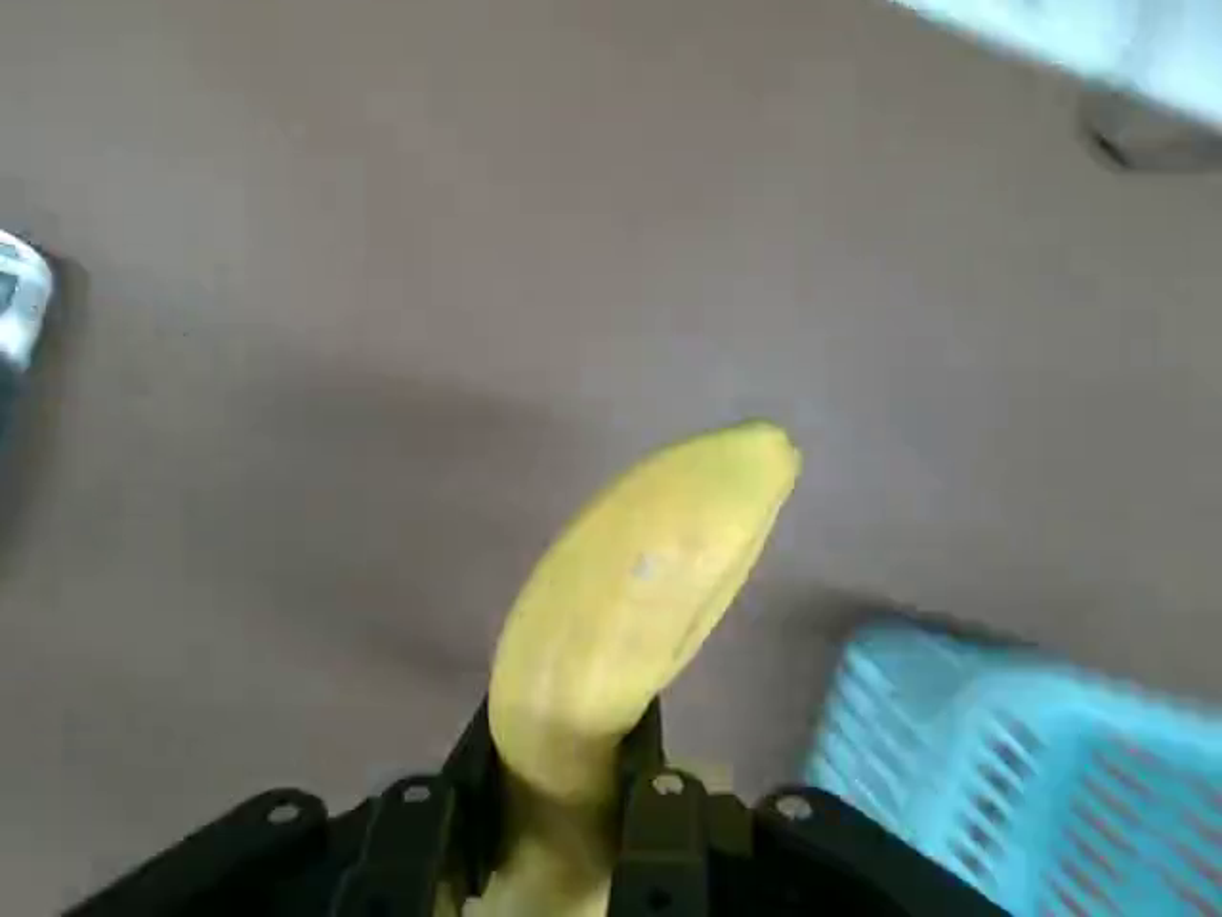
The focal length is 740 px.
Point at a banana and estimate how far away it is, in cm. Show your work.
Position in the image: (634, 583)
Edges: (507, 616), (664, 686)
Size in pixels = sqrt((664 - 507)^2 + (686 - 616)^2) = 172 px
Actual size ≈ 3.2 cm
Depth = focal length * actual size / size in pixels = 740 * 3.2 / 172 = 13.8 cm
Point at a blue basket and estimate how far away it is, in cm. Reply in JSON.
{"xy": [1062, 788], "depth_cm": 43.3}
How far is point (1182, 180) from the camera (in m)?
0.43
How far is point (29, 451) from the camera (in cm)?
40.9
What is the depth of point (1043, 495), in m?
0.45
